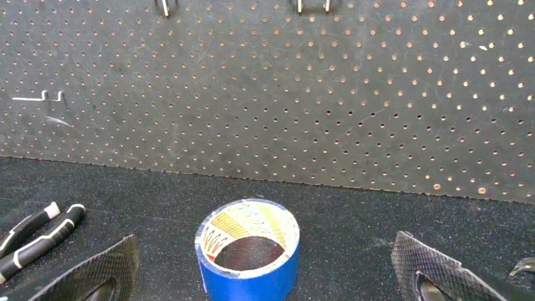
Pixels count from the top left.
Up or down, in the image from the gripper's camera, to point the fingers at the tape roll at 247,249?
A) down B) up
A) down

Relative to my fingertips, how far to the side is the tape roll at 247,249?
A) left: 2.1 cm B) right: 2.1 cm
A) left: 2.1 cm

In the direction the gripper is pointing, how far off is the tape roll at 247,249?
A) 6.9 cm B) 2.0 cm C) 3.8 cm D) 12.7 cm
D) 12.7 cm

